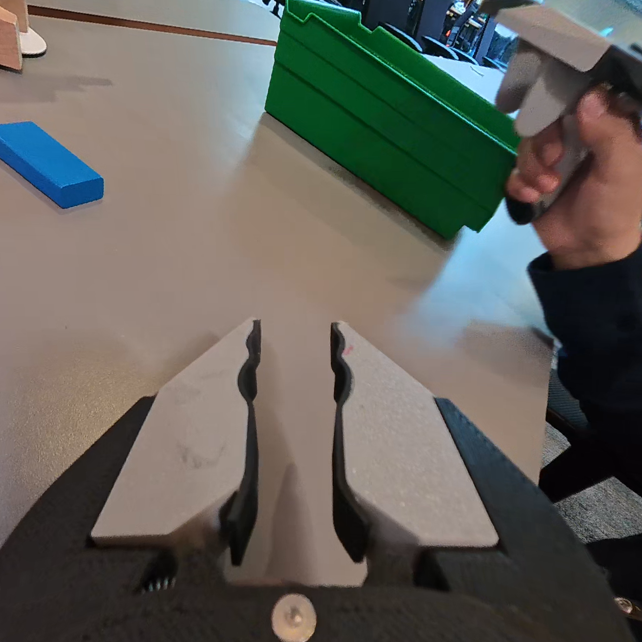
1. How far does the camera sit from pixel 332,337?
about 12.7 centimeters
2. Report the point-to-point distance between pixel 361,356 and pixel 26,77.
about 35.9 centimeters
3. Estimate the camera's range to pixel 367,17.
about 195.7 centimeters
4. Determine the distance from pixel 332,337 to pixel 281,8.
about 459.3 centimeters
5. What is the distance between the camera and pixel 26,77?
about 29.4 centimeters
6. what is distance of pixel 601,377 to the camera
about 34.9 centimeters
7. Farther one, pixel 361,356 or pixel 281,8?
pixel 281,8
8. How far does the camera sit from pixel 269,429?
about 18.5 centimeters
